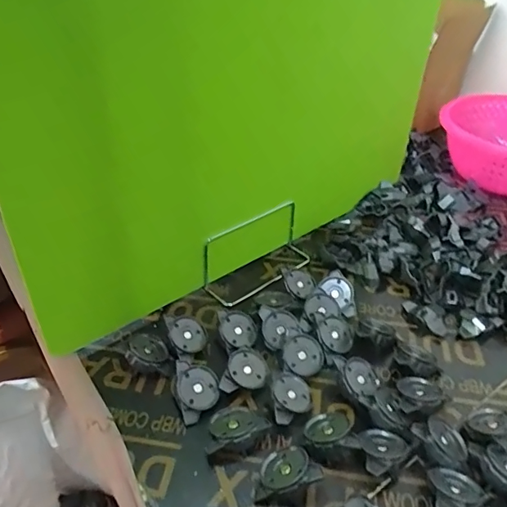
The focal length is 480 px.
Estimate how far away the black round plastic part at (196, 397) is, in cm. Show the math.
Endpoints: (186, 362), (187, 426)
Physical size ≈ 6.4 cm
Apparent size = sqrt((187 - 186)^2 + (426 - 362)^2) = 64 px
Depth = focal length * physical size / apparent size = 480 * 6.4 / 64 = 48.0 cm
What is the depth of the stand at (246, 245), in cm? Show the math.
Endpoints: (292, 201), (223, 306)
Physical size ≈ 16.2 cm
Apparent size = sqrt((292 - 223)^2 + (306 - 201)^2) = 126 px
Depth = focal length * physical size / apparent size = 480 * 16.2 / 126 = 61.7 cm
